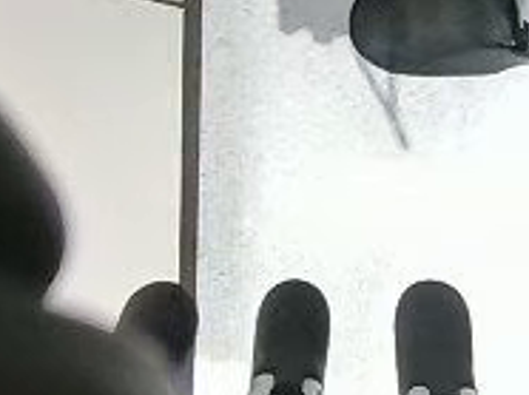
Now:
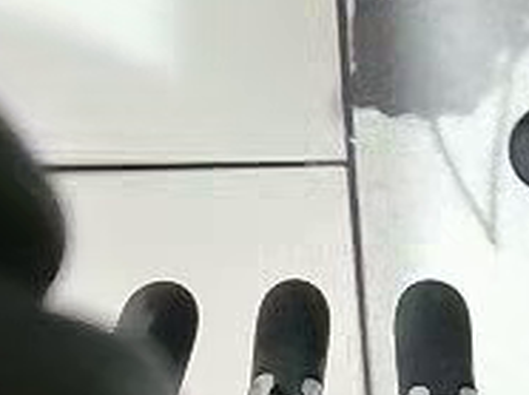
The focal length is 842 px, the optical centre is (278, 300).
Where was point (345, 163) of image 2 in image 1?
[182, 5]
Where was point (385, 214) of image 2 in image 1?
[226, 71]
